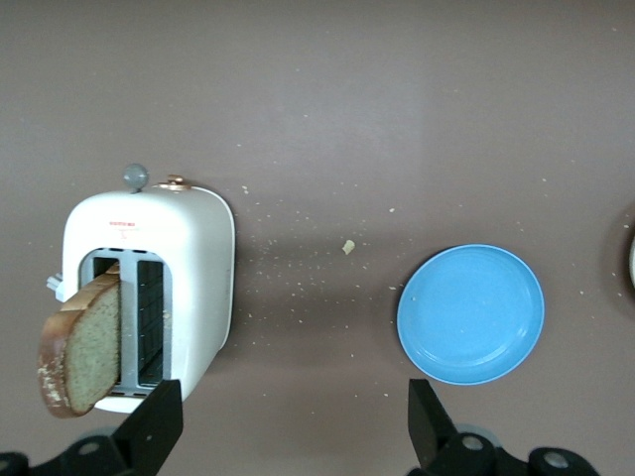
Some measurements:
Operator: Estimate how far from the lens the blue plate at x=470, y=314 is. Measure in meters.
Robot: Estimated at 0.531 m.
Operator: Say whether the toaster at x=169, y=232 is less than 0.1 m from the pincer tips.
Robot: No.
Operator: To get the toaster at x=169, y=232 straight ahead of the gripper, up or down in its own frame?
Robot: Go up.
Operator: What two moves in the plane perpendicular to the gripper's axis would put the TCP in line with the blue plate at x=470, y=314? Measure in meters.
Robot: Move 0.218 m right and 0.071 m down.
